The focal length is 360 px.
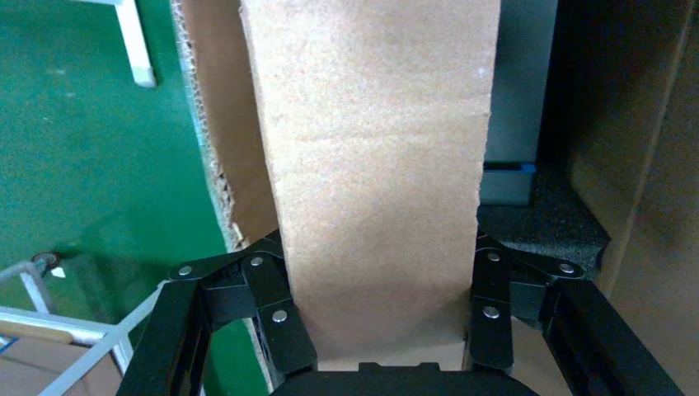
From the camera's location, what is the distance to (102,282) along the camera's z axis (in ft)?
3.72

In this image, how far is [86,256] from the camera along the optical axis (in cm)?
108.6

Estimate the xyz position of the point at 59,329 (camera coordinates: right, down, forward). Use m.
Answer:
(-0.684, 0.299, 0.836)

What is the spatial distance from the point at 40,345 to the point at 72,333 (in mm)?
79

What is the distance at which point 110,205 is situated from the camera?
0.95 m

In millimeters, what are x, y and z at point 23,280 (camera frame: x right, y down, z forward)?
(-969, 230, 1054)

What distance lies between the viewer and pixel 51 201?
3.271 feet

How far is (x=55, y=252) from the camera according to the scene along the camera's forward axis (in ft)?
3.64

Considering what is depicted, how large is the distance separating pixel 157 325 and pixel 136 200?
38.27 inches

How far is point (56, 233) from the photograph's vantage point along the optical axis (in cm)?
106.1

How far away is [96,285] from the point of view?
1.15 metres

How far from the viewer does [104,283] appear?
1.13 meters

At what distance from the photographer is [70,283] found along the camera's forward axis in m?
1.17

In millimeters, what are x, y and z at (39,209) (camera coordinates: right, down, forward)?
(-897, 22, 1026)
